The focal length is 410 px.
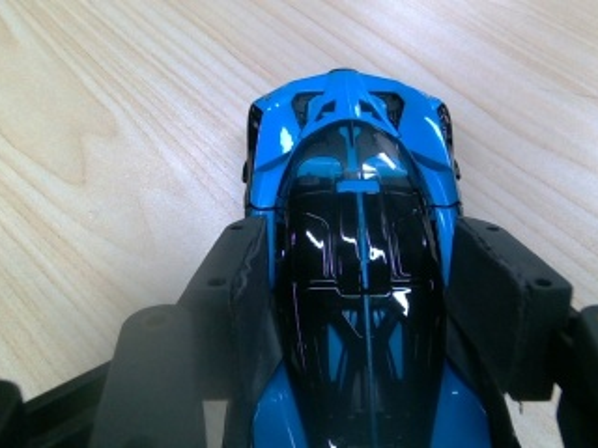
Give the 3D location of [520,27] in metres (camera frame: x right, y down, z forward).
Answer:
(0.101, -0.090, 0.178)

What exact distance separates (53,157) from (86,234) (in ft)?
0.123

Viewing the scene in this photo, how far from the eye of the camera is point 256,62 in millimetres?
175

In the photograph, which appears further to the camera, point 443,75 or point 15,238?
point 443,75

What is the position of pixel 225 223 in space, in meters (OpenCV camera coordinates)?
(-0.025, 0.000, 0.143)

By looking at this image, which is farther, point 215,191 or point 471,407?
point 215,191

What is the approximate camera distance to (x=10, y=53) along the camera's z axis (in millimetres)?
183

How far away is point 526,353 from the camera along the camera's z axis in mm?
67

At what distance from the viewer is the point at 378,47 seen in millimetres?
176

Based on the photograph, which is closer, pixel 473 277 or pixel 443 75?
pixel 473 277

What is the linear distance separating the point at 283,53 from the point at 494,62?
3.60 inches

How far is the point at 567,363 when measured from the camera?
0.063 m

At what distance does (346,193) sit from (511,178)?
8.7cm

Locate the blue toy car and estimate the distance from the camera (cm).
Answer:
[354,252], 8.4 cm

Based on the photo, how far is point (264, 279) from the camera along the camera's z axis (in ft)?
0.290

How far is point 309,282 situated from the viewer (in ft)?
0.275

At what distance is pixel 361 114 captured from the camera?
13.1 centimetres

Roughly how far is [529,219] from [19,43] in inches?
8.79
